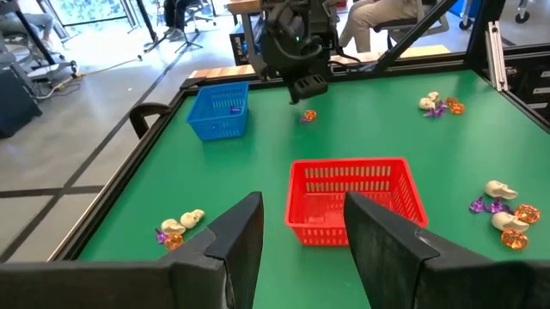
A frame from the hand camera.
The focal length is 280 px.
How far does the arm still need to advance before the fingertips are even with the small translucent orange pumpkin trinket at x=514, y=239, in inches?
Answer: 6.6 in
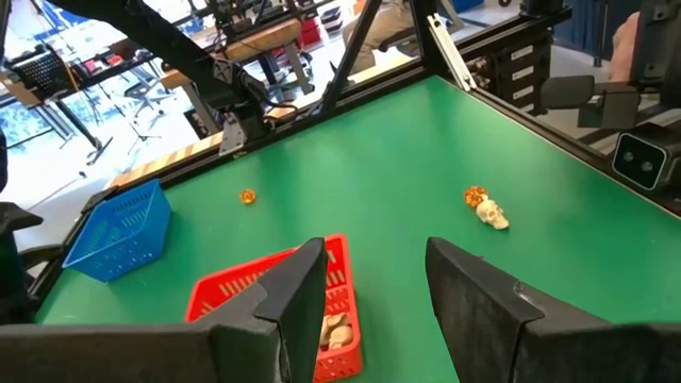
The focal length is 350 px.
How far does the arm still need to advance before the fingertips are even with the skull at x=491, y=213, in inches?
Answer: 8.2 in
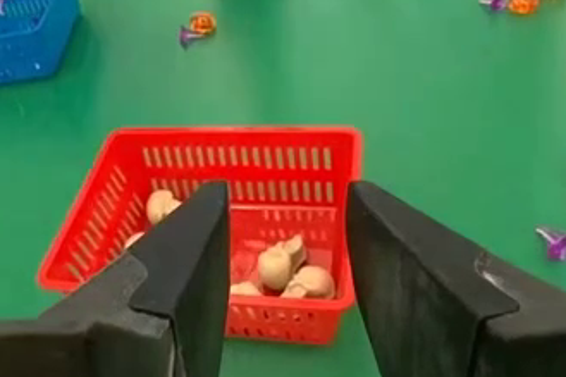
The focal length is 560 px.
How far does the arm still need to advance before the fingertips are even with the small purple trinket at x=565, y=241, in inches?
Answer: 6.3 in
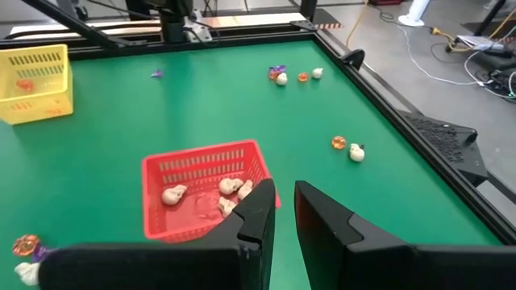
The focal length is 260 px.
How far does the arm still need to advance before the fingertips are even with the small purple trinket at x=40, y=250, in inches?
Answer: 5.4 in
